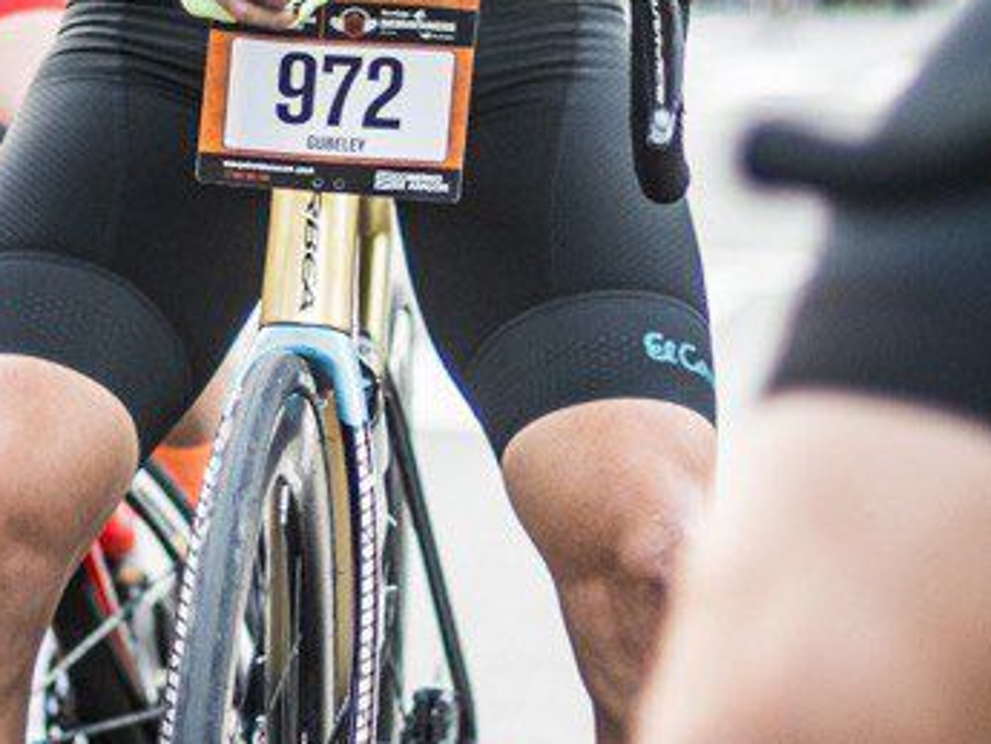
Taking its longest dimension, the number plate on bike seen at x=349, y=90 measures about 0.19 metres.
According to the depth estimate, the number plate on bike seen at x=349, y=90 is 3.74 metres from the camera.
